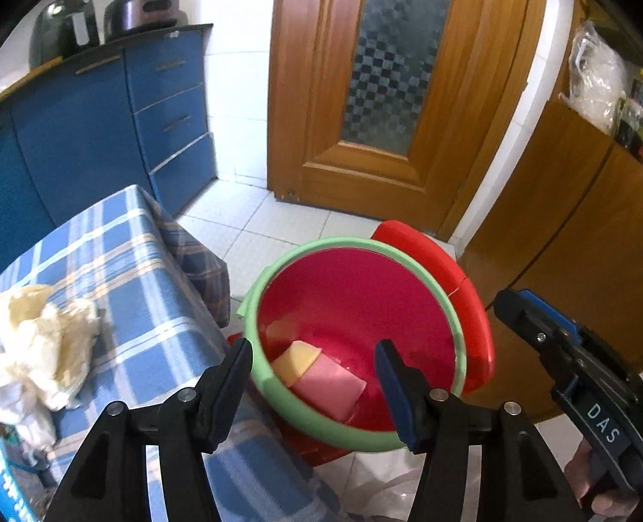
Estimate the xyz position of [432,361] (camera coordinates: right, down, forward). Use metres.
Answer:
(0.145, 0.128, 0.299)

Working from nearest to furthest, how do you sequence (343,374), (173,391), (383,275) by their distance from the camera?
1. (173,391)
2. (383,275)
3. (343,374)

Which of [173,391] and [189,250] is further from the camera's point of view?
[189,250]

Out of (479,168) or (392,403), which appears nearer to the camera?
(392,403)

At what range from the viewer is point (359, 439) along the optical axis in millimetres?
157

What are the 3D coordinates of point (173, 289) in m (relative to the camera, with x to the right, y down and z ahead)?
(-0.117, 0.022, 0.182)

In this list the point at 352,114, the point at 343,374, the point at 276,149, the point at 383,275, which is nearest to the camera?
the point at 383,275

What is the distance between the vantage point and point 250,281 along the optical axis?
84.9 centimetres

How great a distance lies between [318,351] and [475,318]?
0.27 m

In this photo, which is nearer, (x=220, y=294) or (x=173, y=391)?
(x=173, y=391)

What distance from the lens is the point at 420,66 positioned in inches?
23.99

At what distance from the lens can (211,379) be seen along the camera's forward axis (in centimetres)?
7.9

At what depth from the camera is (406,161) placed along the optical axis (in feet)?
2.86

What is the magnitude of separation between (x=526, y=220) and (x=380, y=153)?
54.6 centimetres

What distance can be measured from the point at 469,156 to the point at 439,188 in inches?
7.29

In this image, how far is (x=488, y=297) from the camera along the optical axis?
0.68 meters

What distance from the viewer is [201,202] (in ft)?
3.51

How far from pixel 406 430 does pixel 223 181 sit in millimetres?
1302

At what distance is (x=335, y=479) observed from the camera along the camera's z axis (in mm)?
483

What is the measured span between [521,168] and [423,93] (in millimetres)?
390

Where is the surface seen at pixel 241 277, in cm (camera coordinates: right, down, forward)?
(-27.0, 5.4, 85.5)

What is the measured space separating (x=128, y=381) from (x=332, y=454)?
351 mm

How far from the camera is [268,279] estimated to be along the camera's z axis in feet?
0.86
